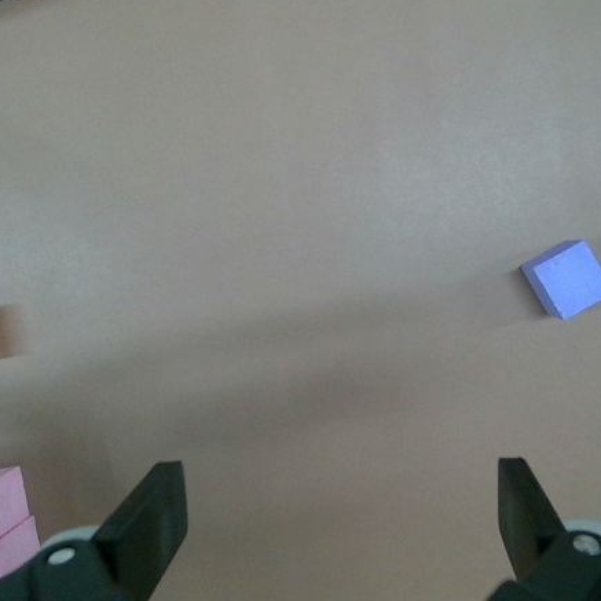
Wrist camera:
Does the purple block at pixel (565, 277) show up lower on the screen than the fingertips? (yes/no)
No.

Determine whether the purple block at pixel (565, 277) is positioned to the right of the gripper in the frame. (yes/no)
yes

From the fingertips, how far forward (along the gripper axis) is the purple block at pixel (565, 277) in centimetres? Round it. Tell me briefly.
About 37 cm.

